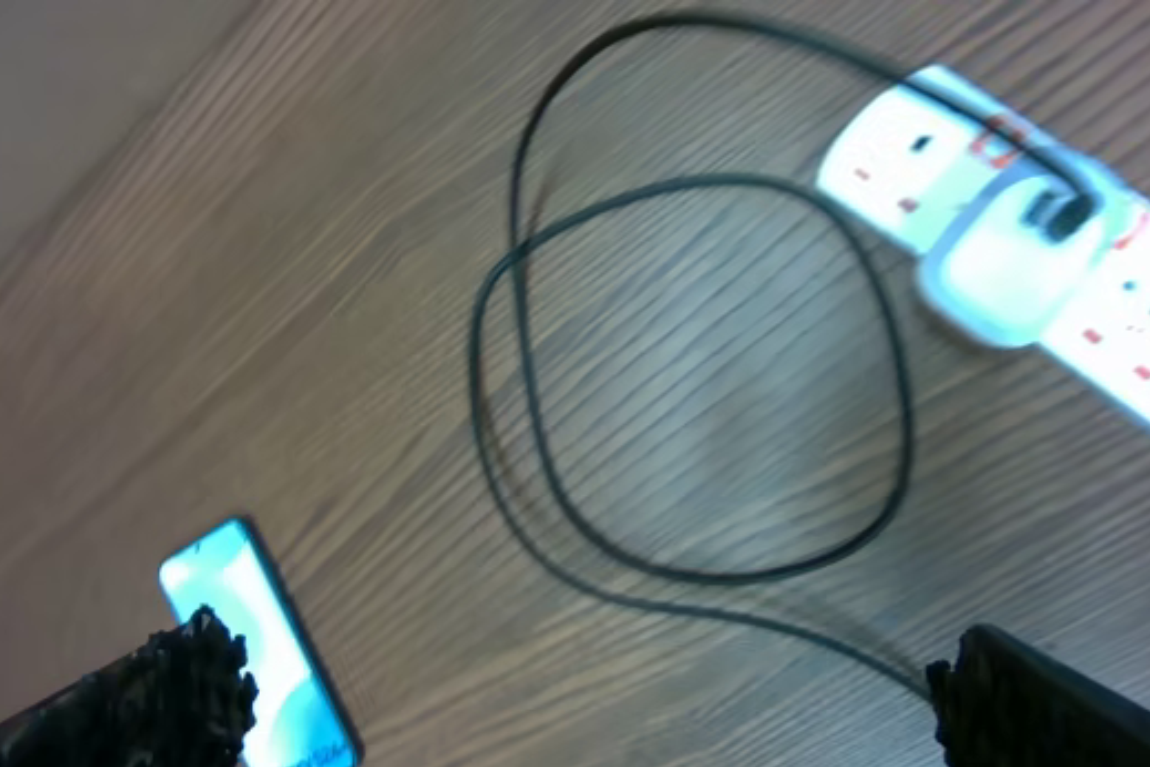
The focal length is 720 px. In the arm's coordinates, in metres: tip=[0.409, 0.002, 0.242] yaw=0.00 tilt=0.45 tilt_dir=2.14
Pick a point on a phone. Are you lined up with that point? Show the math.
Phone: pixel (222, 575)
Spot straight below the gripper: (746, 445)
Offset right in the picture ≈ -0.295 m
Offset up in the picture ≈ -0.084 m
Picture right, in the arm's axes = (cos(yaw), sin(yaw)) = (cos(0.00), sin(0.00)) = (1.000, 0.000)
Picture up, in the arm's axes = (-sin(yaw), cos(yaw)) = (0.000, 1.000)
Move = offset right * picture right + offset up * picture up = -0.295 * (1.000, 0.000) + (-0.084) * (0.000, 1.000) = (-0.295, -0.084) m
Target = tip + move = (0.409, 0.002) + (-0.295, -0.084) = (0.114, -0.082) m
Length of the move = sqrt((-0.295)^2 + (-0.084)^2) = 0.307 m
Lined up (within 0.02 m)? 0.307 >= 0.02, so no
